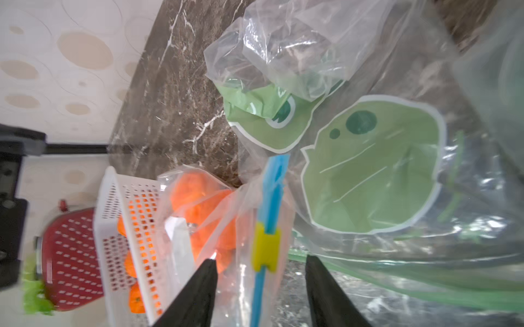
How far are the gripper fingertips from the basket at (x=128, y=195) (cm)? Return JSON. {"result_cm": 34.6}
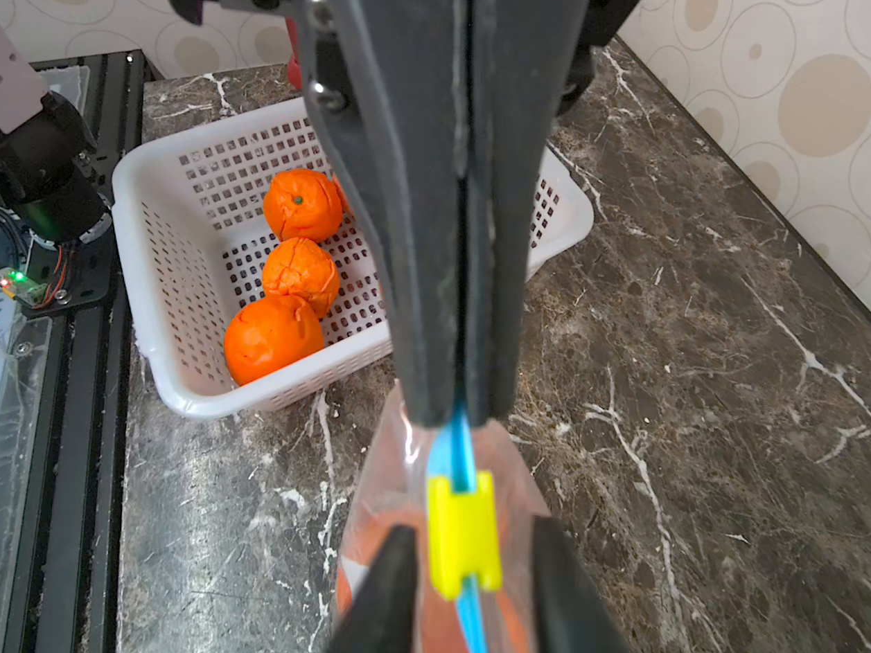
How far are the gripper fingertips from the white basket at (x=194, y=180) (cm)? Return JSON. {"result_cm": 44.8}
